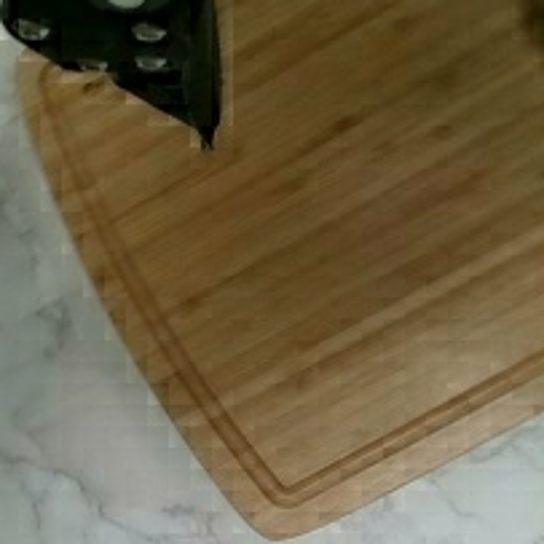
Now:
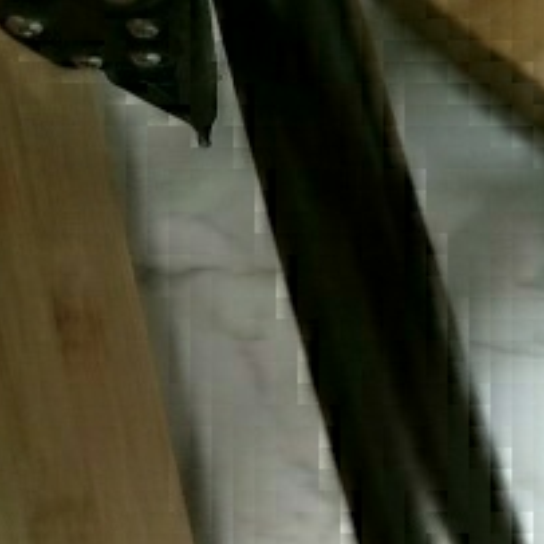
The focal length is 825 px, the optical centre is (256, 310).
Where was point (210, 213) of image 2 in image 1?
[34, 436]
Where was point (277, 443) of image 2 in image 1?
out of view
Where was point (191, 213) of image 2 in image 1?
[25, 434]
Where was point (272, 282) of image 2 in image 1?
[54, 480]
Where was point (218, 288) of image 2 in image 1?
[29, 475]
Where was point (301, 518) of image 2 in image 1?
out of view
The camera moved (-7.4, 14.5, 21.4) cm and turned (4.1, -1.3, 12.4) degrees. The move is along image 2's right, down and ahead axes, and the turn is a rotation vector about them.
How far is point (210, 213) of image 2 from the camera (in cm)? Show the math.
Same point in image 1: (34, 436)
Lens distortion: small
Without the rotation = (34, 436) rotated by (-4.1, 1.3, -12.4) degrees = (89, 539)
Shift in y = 539 − 213 = 326 px
Pixels from centre = 539 − 310 = 229 px
Depth = (focal length × move down − pixels from centre × move ahead) / shift = (825 × 14.5 − 229 × 21.4) / 326 = (11962.5 − 4900.6) / 326 = 7061.9 / 326 = 21.7 cm
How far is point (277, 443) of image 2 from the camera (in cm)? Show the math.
Same point in image 1: out of view, so can't triangulate
Estimated depth ≈ 20.2 cm
